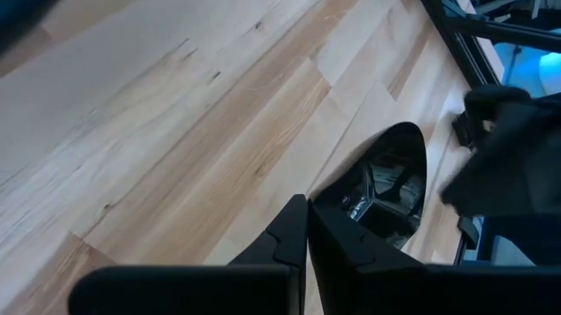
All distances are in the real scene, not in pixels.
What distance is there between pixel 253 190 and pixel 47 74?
16.6 centimetres

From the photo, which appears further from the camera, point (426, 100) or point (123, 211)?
point (426, 100)

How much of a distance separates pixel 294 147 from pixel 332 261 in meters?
0.21

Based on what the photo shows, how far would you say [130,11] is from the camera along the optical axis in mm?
217

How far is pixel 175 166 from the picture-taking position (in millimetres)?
219

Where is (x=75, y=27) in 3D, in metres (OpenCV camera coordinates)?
(-0.141, -0.089, 0.195)

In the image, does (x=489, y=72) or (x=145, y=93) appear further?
(x=489, y=72)

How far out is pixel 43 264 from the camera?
16.8cm

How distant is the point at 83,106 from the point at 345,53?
281 mm

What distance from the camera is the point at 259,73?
0.28 meters

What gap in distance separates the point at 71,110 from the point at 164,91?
2.47 inches

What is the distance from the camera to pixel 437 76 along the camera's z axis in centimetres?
47.0

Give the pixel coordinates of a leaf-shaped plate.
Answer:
(392, 188)

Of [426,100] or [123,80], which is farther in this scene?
[426,100]

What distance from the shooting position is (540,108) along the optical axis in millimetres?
175

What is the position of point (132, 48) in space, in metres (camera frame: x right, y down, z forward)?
(-0.111, -0.081, 0.214)

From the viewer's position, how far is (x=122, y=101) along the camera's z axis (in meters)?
0.20

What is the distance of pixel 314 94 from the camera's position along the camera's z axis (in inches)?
12.25
